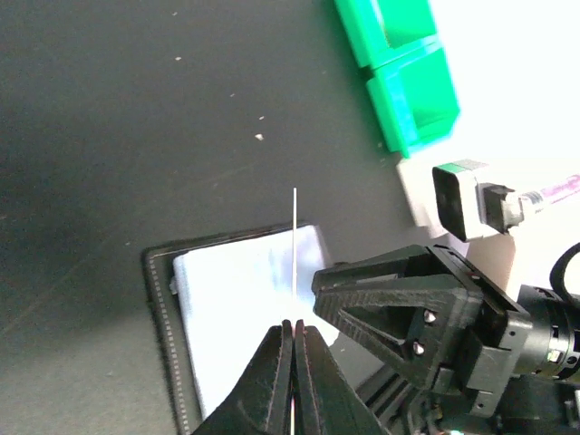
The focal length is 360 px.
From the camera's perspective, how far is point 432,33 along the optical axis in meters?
0.53

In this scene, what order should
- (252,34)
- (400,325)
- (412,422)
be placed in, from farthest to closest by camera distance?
(412,422) > (252,34) > (400,325)

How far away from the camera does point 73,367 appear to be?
15.1cm

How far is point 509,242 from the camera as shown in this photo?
0.629ft

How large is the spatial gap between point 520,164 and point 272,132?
0.57 meters

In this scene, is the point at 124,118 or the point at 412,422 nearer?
the point at 124,118

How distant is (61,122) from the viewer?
0.538 feet

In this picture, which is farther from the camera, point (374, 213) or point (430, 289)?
point (374, 213)

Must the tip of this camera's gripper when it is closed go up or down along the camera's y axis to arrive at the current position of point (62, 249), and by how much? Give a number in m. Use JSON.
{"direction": "up", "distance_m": 0.020}

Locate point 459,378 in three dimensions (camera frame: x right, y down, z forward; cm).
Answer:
(9.2, 8.6, 19.3)

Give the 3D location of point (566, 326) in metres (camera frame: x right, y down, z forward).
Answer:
(0.159, 0.061, 0.202)

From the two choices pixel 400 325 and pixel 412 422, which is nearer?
pixel 400 325

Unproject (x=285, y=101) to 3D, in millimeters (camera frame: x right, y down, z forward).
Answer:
(-5, -105, 313)

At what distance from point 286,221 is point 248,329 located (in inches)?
3.80

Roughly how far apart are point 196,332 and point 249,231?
83mm

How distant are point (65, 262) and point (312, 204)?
204mm

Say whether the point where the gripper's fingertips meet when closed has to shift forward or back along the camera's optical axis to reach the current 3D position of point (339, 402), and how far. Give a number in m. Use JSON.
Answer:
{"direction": "back", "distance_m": 0.040}

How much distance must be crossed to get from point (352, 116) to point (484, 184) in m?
0.25

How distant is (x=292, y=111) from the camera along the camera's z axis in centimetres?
31.9

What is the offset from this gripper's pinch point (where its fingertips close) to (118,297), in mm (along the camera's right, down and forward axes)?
(-84, 4, 75)

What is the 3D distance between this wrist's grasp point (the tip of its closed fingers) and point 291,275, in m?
0.16

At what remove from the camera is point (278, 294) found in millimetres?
245

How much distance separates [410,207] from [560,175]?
0.32 m

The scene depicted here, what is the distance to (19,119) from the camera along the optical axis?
0.15 metres

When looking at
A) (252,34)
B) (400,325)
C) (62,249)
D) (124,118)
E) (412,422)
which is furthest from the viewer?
(412,422)

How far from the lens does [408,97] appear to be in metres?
0.59

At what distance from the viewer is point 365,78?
470 millimetres
